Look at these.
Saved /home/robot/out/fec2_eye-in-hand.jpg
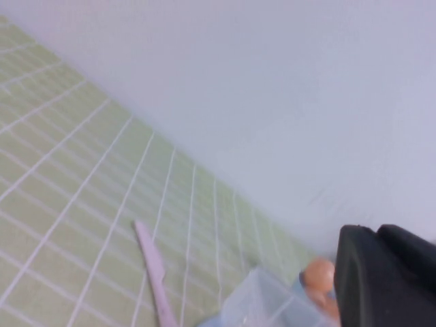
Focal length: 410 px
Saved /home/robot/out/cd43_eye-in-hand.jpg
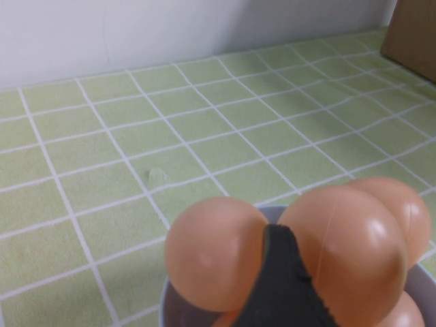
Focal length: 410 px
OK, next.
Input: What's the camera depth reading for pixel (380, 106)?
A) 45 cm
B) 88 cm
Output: A)
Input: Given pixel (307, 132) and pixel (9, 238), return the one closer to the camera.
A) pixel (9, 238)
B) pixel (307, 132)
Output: A)
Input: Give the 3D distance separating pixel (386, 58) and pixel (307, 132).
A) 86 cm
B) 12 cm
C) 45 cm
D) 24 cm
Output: D)
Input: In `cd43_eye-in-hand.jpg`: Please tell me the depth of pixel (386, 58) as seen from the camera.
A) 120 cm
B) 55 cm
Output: B)
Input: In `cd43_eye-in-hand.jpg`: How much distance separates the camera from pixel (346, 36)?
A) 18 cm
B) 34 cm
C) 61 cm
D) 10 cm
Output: C)
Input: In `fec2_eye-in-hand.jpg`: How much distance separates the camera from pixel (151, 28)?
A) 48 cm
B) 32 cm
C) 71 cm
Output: C)
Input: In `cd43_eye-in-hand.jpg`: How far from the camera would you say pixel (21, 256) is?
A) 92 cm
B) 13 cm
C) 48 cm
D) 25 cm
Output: D)
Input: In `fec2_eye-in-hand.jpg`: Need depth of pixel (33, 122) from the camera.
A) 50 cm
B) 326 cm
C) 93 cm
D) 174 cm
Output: A)
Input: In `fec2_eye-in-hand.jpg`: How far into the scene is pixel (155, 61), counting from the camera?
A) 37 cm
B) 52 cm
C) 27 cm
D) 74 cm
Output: D)
